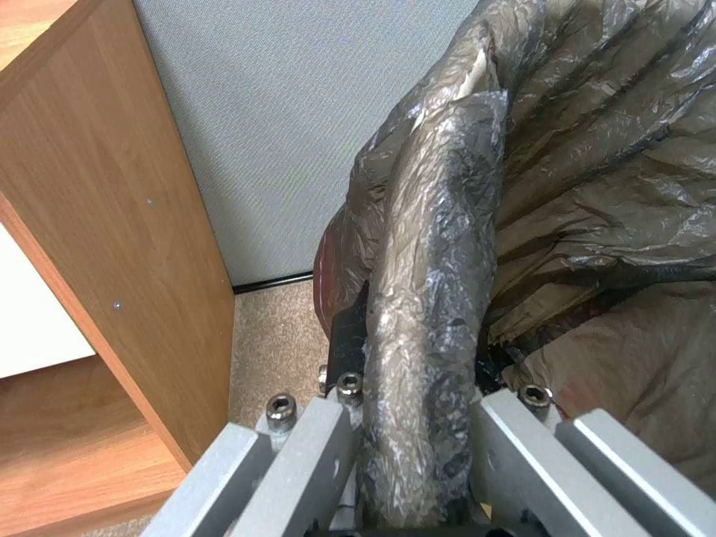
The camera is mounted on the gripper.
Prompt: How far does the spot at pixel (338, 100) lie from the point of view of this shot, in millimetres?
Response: 468 millimeters.

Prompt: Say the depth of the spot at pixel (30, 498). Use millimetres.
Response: 411 millimeters.

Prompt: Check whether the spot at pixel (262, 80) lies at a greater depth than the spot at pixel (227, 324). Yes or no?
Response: No.

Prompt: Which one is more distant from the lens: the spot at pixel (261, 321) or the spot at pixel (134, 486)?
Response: The spot at pixel (261, 321).

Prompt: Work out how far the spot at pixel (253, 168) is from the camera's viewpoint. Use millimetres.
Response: 515 millimeters.

